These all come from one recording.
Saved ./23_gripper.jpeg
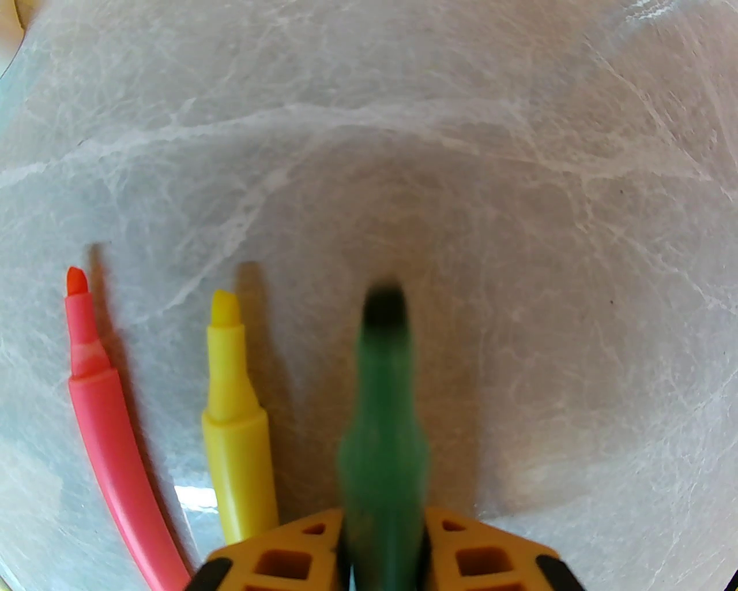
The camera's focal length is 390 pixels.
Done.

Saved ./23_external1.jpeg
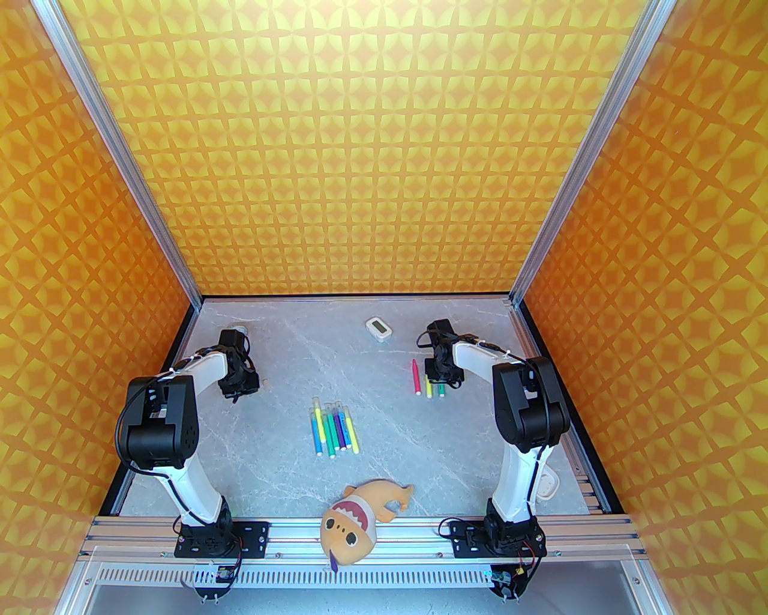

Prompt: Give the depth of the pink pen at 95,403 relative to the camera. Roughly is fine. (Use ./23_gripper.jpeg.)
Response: Its depth is about 7cm.

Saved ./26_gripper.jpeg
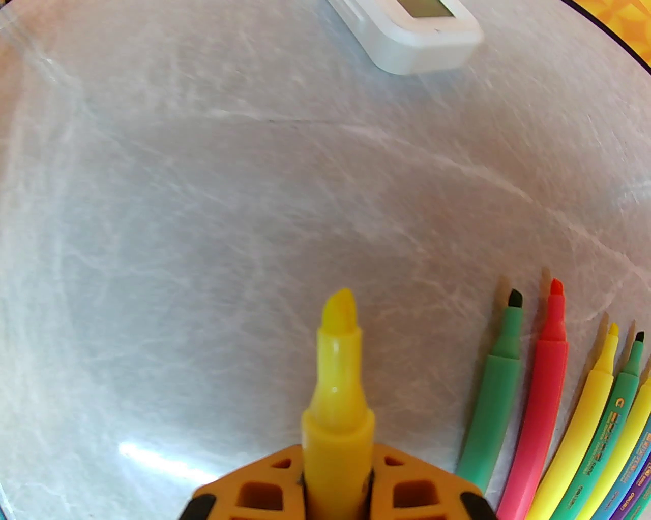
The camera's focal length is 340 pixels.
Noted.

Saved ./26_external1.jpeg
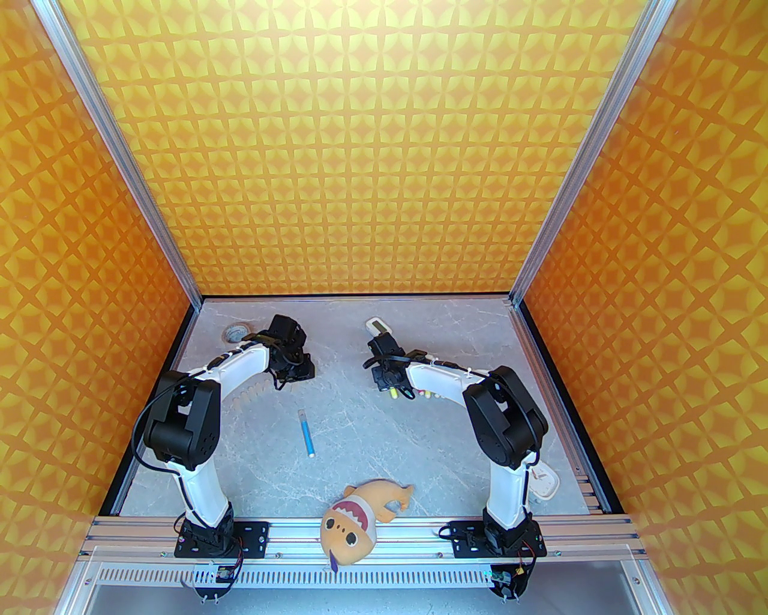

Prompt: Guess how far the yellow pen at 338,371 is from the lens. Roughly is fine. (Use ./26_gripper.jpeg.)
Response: Its depth is about 6cm.

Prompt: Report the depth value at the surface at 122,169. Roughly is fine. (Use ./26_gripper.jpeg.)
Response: It's roughly 12cm from the lens.

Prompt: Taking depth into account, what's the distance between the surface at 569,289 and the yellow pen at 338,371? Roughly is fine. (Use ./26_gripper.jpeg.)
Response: Best guess: 13cm.

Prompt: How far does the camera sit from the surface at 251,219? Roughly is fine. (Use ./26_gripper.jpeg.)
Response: Estimated at 12cm.

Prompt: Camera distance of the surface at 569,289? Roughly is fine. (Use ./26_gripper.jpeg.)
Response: It's about 13cm away.

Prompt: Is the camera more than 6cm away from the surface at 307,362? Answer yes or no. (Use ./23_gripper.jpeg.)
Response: Yes

